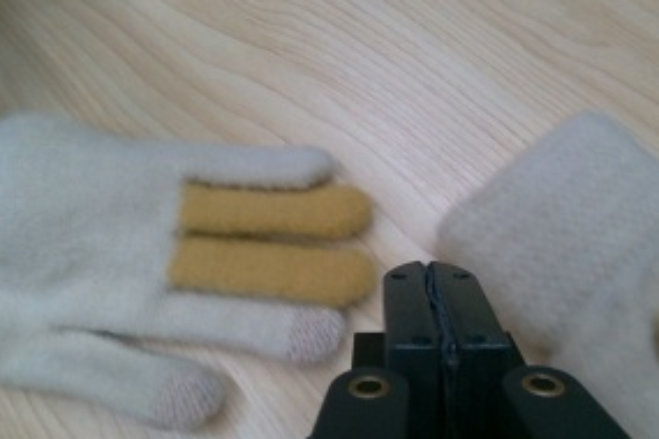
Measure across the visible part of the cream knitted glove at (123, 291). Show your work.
True size ≈ 8.9 cm
Opposite edges: (110, 405), (142, 142)
Size in pixels = √((142 - 110)² + (405 - 142)²) = 265 px
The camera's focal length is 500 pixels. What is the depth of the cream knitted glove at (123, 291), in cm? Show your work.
Distance = focal length · true size / size in pixels = 500 · 8.9 / 265 = 16.8 cm
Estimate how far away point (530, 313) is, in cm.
14.7
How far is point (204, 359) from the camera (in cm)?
16.6
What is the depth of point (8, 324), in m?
0.17
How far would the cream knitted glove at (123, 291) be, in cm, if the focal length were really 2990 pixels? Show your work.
Distance = focal length · true size / size in pixels = 2990 · 8.9 / 265 = 100.4 cm
